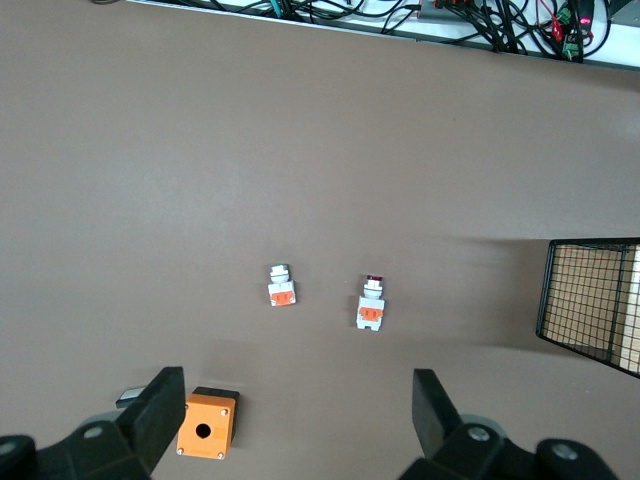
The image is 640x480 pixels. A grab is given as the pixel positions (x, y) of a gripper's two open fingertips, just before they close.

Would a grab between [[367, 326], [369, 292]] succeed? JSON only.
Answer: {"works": false, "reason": "finger_hits_object"}

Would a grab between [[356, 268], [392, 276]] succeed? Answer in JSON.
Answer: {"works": false, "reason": "slips"}

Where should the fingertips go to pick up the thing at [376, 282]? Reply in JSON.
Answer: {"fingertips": [[351, 299], [387, 304]]}

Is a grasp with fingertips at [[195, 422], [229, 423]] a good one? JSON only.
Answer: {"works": false, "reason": "too_narrow"}

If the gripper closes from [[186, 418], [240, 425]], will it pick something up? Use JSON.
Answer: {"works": true}

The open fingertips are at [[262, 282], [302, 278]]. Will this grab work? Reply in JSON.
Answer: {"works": true}

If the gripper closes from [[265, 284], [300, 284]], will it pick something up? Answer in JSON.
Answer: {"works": true}

